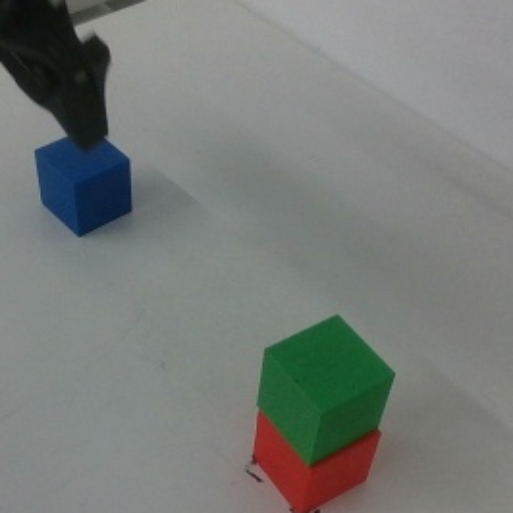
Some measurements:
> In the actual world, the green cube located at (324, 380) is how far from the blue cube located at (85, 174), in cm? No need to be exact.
26
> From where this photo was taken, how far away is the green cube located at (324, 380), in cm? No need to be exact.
44
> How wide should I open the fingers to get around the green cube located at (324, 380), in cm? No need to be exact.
7
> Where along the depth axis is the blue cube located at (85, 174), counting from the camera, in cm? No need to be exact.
62
